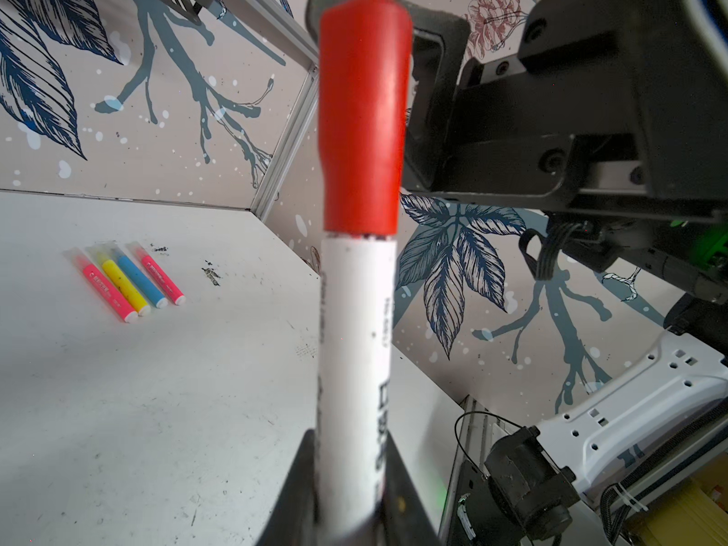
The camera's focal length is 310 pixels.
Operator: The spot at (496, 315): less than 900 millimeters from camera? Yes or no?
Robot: Yes
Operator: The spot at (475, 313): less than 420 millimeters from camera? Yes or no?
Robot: No
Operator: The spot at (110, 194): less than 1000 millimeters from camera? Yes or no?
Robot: Yes
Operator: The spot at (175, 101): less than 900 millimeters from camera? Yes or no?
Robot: Yes
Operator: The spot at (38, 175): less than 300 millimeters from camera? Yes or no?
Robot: No
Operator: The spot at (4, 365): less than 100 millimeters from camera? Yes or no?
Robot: No
